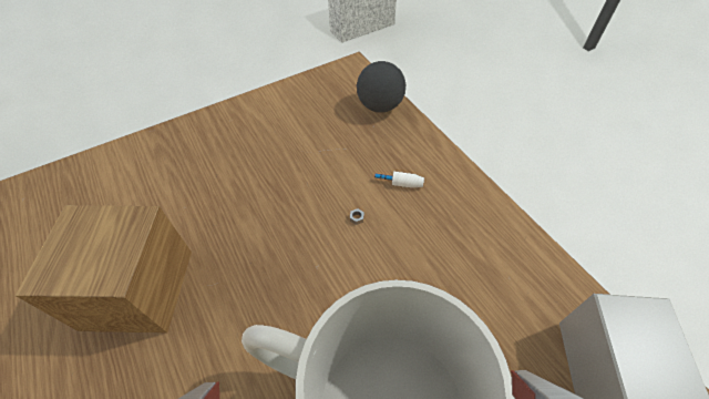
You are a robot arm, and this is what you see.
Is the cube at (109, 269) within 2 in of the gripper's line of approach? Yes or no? no
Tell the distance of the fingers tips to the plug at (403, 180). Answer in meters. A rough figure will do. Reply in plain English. Straight-line range from the fingertips to the plug at (403, 180): 0.19 m.
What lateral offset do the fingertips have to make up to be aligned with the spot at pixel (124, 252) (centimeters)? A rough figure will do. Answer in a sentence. Seen from the wrist camera, the spot at pixel (124, 252) is offset from the fingertips by 13 cm to the left.
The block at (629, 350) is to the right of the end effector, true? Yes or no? yes
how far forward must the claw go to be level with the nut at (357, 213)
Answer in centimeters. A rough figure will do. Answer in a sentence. Along where the gripper points, the separation between its tips and the nut at (357, 213) is 16 cm.
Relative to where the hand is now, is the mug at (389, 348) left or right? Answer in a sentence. Relative to the gripper, the mug at (389, 348) is on the right.
